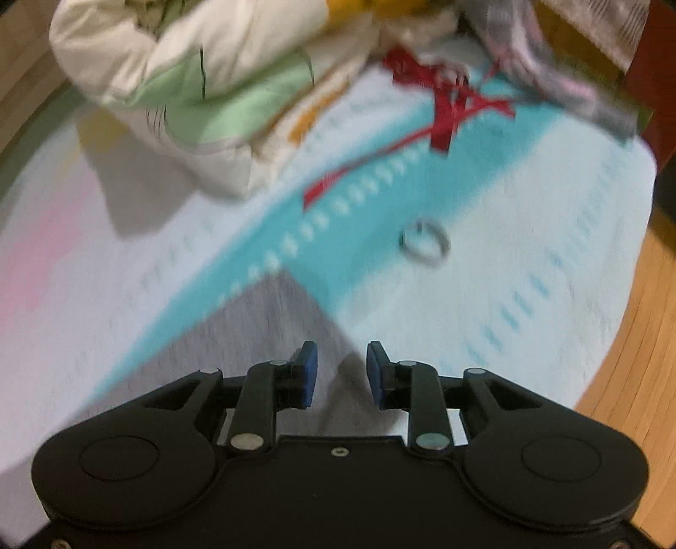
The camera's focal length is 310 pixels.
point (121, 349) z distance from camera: 0.215 metres
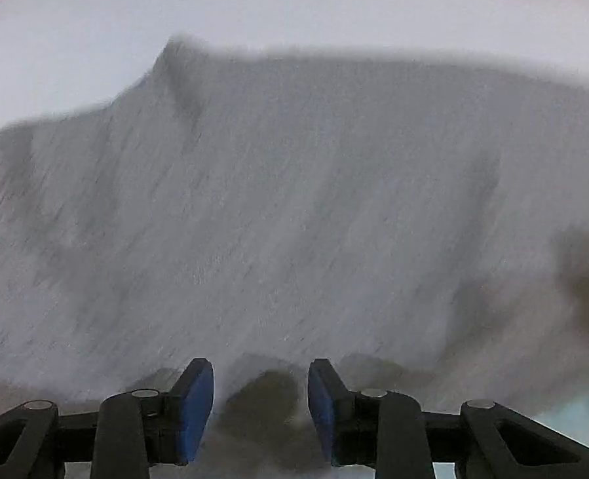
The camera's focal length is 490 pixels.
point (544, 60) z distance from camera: 0.323 metres
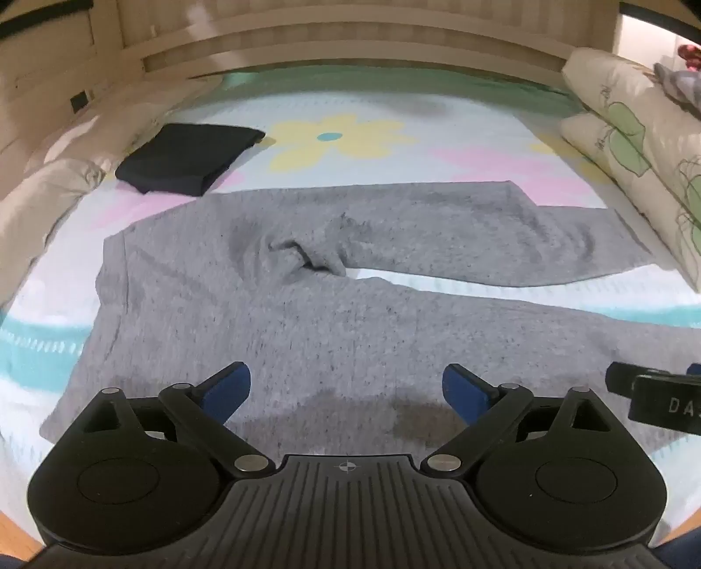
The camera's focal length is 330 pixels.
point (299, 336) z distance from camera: 0.287 metres
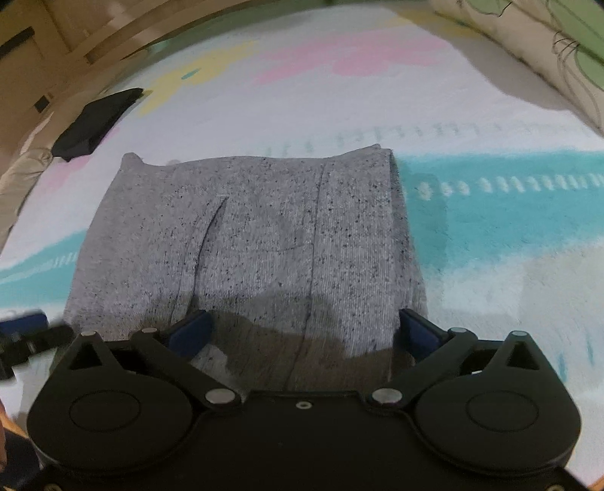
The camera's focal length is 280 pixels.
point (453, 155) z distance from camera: 0.201 metres
